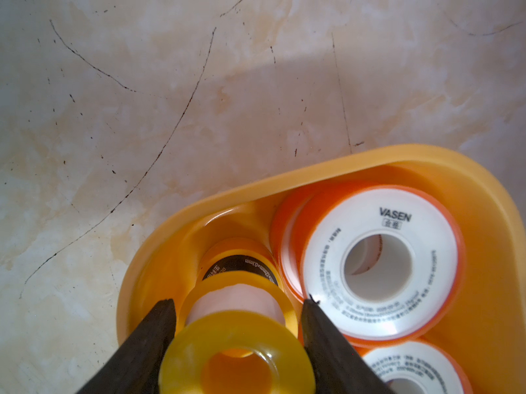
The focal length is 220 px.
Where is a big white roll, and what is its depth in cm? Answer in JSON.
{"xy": [328, 258], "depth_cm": 10.0}
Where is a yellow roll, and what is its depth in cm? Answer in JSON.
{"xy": [232, 329], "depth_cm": 6.7}
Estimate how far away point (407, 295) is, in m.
0.100
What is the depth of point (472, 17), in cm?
13.2
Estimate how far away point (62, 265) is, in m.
0.147
